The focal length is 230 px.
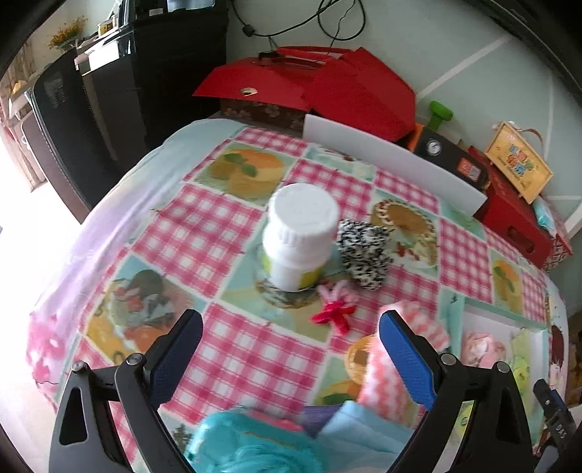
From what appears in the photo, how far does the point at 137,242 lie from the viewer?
22.6cm

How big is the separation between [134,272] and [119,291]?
2.8 centimetres

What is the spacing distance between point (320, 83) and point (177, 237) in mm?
354

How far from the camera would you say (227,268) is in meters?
0.230

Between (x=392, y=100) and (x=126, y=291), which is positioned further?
(x=392, y=100)

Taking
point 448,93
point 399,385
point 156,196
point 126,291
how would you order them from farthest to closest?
point 448,93 → point 156,196 → point 126,291 → point 399,385

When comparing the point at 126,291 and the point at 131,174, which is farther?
the point at 131,174

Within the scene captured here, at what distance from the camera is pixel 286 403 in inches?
6.32

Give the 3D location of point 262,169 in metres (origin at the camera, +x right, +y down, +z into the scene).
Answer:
(-0.041, -0.098, 0.318)

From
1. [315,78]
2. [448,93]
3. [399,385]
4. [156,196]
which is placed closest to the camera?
[399,385]

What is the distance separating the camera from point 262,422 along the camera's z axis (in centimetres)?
9.7

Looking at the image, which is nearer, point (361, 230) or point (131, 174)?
point (361, 230)

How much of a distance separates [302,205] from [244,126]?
0.314 meters

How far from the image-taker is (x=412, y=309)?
0.623 feet

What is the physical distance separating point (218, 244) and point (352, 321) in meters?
0.167

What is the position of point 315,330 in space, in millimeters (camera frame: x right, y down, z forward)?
(24, 90, 202)

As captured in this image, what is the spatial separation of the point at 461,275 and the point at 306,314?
0.233 meters

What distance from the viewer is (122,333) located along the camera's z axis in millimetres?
166

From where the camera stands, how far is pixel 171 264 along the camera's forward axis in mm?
221

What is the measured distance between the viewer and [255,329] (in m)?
0.198

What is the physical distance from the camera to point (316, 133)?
0.408 m

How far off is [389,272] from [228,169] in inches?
10.22

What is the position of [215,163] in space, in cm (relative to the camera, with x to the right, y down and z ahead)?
(-11.5, -11.2, 31.7)
